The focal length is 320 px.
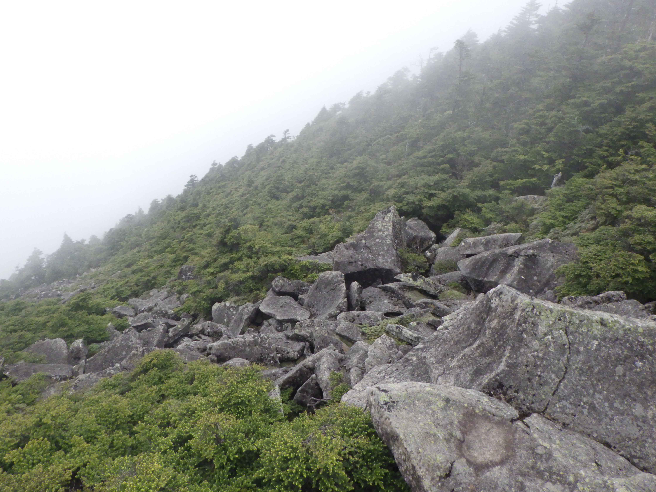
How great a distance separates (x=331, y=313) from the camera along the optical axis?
1583 centimetres

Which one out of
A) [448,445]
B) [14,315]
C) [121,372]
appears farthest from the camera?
[14,315]

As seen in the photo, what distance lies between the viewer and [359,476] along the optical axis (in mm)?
5349

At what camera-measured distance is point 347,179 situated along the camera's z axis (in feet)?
112

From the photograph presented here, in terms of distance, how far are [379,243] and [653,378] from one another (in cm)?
1553

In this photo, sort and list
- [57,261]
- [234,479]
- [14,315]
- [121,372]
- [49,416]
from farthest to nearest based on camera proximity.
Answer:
[57,261] → [14,315] → [121,372] → [49,416] → [234,479]

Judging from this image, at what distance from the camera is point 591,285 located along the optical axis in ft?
38.4

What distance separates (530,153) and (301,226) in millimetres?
20577

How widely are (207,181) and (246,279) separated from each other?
4766 centimetres

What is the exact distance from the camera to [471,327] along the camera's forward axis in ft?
24.5

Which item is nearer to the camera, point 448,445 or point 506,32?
point 448,445

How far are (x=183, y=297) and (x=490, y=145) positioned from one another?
31.3 meters

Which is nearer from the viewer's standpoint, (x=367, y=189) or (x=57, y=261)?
(x=367, y=189)

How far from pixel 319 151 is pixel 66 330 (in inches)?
1512

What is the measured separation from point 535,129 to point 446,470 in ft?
107

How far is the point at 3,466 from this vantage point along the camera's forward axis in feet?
23.9

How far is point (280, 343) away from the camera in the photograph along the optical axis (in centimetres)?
1377

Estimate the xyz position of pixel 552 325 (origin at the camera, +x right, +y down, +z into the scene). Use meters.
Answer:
(4.15, 1.47, 5.95)

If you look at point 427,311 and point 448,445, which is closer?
point 448,445

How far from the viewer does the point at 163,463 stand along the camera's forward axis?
21.0 feet

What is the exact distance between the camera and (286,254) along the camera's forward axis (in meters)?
23.0

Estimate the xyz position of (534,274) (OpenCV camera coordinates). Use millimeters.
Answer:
(9397, 1269, 14652)

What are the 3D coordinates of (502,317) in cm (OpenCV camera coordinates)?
(358, 145, 662)
